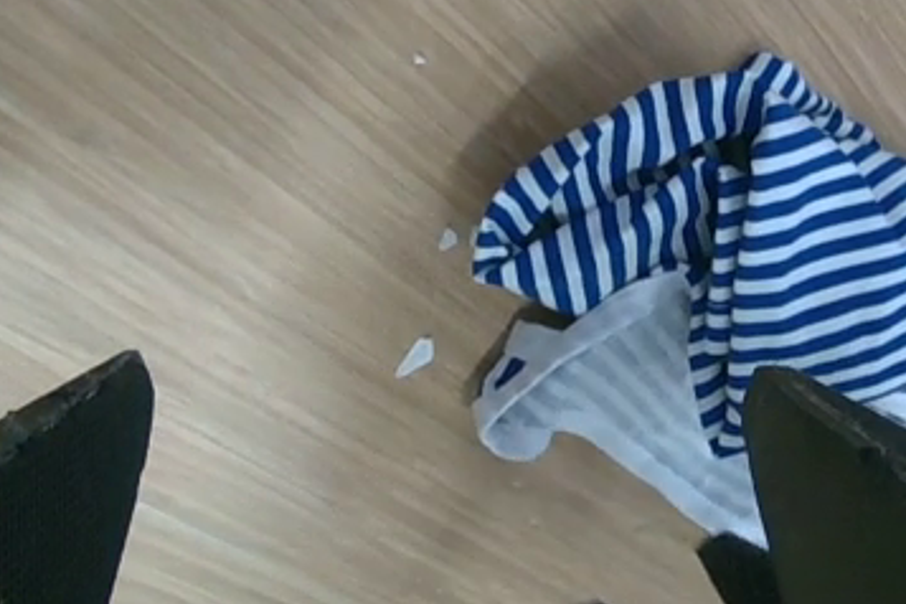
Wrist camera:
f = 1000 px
Report the distance the striped cloth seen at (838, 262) lies ahead of the fingertips along the gripper's heading. Give it in cm. Just the number. 12.3
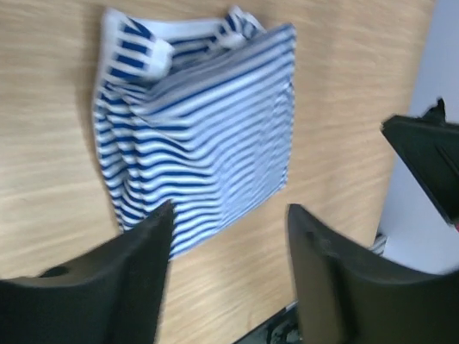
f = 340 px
Report the distance the striped cloth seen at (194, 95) lies ahead of the fingertips along the gripper's heading. Give it in cm. Just the number. 10.1
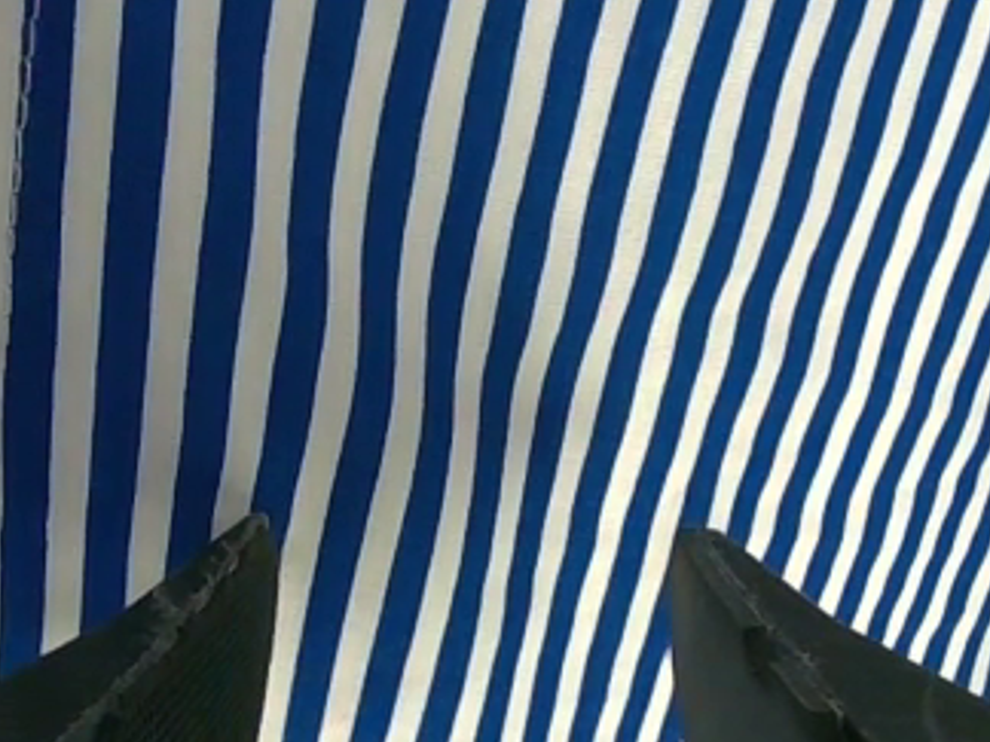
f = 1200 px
Report the distance the striped cloth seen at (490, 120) lies ahead of the fingertips along the gripper's heading. Give it in cm. Just the number. 3.3
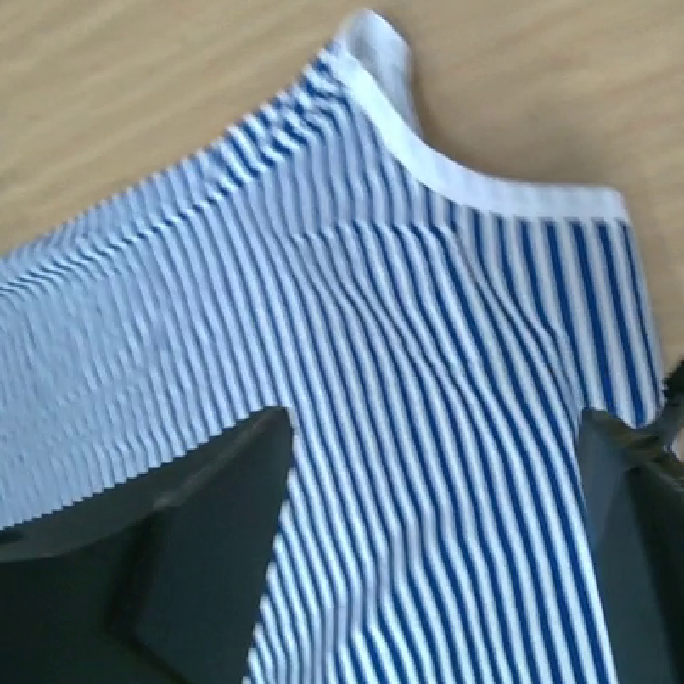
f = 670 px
Report the distance the striped cloth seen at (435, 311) lies ahead of the fingertips along the gripper's heading. Give it in cm. Just the number. 11.5
